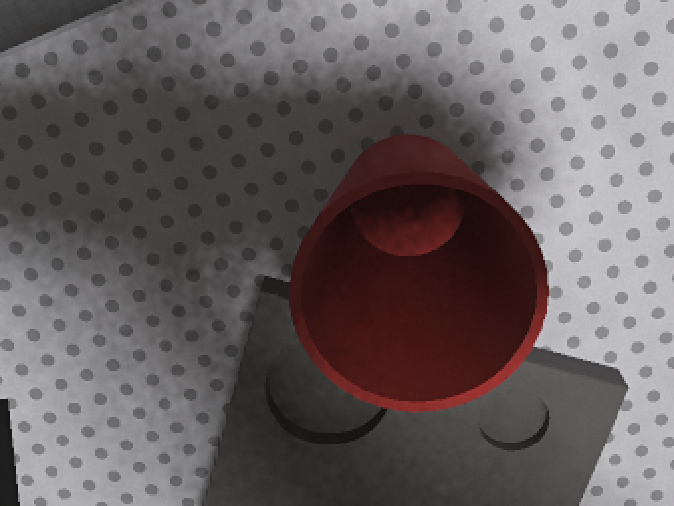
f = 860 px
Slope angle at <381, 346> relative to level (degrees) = 83
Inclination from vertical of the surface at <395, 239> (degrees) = 90
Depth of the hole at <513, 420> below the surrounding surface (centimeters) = 0.6
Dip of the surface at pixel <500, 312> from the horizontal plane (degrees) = 83
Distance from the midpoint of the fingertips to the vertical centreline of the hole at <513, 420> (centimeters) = 11.0
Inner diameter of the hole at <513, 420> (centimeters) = 2.6
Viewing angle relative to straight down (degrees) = 20
